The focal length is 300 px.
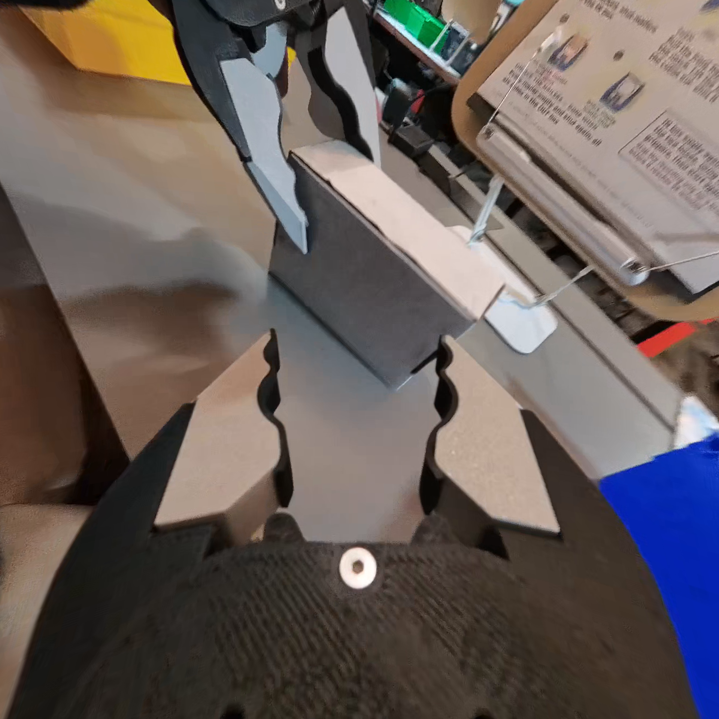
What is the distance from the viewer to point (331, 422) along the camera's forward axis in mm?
215

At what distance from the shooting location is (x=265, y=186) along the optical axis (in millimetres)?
180

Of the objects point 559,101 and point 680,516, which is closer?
point 680,516

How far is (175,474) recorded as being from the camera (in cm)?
6.9

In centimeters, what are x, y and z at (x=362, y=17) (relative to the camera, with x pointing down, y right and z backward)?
(-19.3, 0.2, -17.0)

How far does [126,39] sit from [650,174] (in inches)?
20.16

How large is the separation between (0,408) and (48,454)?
0.04 m

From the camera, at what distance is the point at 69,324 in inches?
6.91

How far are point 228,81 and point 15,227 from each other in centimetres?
18.2

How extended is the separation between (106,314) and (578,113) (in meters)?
0.42

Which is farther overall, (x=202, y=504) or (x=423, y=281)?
(x=423, y=281)

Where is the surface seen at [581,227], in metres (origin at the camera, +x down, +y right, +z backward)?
(-0.122, 0.205, -0.279)

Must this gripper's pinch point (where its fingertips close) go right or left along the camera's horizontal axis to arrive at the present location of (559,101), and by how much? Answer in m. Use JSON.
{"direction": "right", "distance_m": 0.186}

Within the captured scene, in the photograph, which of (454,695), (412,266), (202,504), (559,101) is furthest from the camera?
(559,101)

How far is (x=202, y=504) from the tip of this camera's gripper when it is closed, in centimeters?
10.5

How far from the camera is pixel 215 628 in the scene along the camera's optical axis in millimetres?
43

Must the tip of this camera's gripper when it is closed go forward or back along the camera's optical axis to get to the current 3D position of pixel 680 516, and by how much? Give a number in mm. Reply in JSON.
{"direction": "forward", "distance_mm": 58}

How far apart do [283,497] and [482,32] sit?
7.518 ft

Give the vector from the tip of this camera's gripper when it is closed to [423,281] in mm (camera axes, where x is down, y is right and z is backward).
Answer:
(-32, 38, -27)

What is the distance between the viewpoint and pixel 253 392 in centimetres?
9.4

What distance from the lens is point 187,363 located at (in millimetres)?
192

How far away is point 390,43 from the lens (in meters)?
1.82

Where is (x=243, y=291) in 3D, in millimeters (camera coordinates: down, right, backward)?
(-54, -93, -242)

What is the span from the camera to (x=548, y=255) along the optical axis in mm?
2177

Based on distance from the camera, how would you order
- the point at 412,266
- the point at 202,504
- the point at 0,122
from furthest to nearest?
the point at 0,122
the point at 412,266
the point at 202,504

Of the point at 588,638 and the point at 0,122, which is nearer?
the point at 588,638

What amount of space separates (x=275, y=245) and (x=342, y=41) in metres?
0.13
